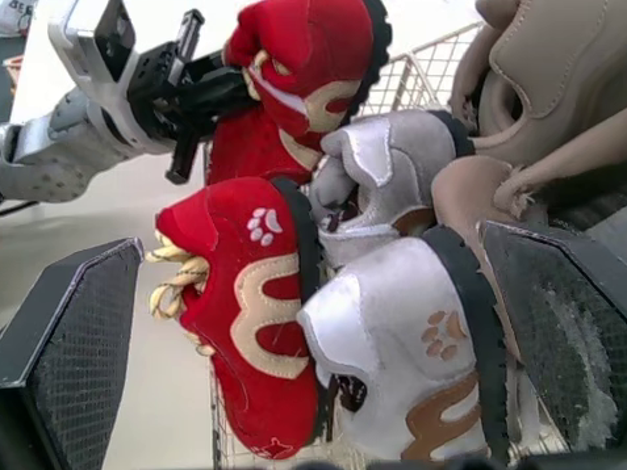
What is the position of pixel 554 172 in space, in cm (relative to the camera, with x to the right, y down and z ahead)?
(8.8, -2.3, 19.3)

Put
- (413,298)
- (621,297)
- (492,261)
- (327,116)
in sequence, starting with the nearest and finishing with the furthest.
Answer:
(621,297) → (492,261) → (413,298) → (327,116)

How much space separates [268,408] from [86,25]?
22.3 centimetres

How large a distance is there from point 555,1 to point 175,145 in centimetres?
23.6

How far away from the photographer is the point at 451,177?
220 millimetres

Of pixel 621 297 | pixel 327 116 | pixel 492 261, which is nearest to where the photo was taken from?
pixel 621 297

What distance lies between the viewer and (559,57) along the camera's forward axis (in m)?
0.19

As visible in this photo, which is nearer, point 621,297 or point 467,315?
point 621,297

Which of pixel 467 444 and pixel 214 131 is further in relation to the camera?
pixel 214 131

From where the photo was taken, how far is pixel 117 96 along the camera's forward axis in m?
0.30

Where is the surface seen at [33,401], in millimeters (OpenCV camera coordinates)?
(-34, 20, 59)

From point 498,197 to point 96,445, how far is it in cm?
17.9

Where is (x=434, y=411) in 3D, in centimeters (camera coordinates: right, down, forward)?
(4.2, 6.1, 18.3)

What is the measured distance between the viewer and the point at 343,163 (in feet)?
0.81

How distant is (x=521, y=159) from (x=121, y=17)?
23.3 cm

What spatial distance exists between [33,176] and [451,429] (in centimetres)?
33.6

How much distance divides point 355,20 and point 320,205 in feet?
0.28

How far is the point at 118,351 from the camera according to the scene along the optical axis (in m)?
0.09

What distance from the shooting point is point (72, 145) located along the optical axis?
349mm

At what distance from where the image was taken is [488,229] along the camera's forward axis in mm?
109

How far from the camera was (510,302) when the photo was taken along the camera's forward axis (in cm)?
10.0

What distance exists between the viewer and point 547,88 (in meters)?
0.20

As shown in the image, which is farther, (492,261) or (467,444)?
(467,444)
